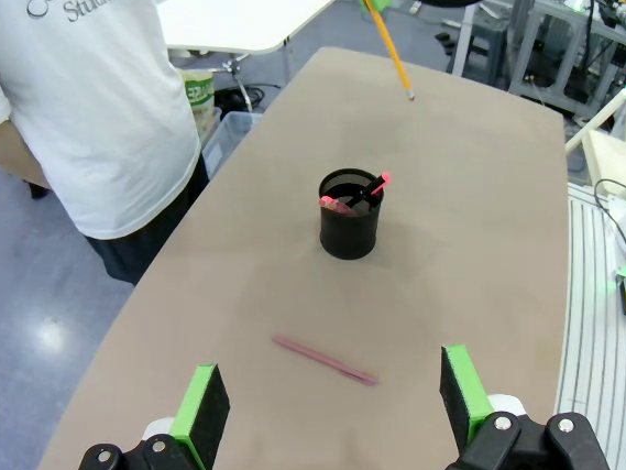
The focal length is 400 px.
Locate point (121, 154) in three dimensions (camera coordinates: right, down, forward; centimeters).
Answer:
(-31.2, -13.3, 59.3)

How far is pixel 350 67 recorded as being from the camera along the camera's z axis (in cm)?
85.4

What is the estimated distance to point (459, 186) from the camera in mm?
638

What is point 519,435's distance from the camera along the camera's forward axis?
0.085 m

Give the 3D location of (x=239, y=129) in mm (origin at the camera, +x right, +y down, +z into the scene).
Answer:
(-388, -556, 2029)

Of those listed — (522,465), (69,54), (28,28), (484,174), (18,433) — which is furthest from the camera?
(18,433)

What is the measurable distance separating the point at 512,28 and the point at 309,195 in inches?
99.84

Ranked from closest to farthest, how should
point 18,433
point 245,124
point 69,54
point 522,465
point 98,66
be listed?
point 522,465 → point 69,54 → point 98,66 → point 18,433 → point 245,124

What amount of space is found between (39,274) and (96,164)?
1.517 meters

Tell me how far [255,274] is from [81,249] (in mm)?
1585

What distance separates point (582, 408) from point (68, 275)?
6.492 ft

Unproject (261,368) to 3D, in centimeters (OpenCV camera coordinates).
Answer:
(-6.5, 16.4, 47.3)

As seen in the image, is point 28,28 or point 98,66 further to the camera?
point 98,66

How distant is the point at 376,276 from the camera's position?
54.4 cm

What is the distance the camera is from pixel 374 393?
45.0 cm

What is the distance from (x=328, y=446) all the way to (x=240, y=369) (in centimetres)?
14.4

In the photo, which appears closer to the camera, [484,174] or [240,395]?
[240,395]

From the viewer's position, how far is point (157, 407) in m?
0.442

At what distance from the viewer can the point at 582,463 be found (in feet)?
0.215

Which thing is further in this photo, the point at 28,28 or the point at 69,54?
the point at 69,54

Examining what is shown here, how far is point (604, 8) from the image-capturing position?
5.219 feet

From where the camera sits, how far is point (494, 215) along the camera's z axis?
60.2 cm

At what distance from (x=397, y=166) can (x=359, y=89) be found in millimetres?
237
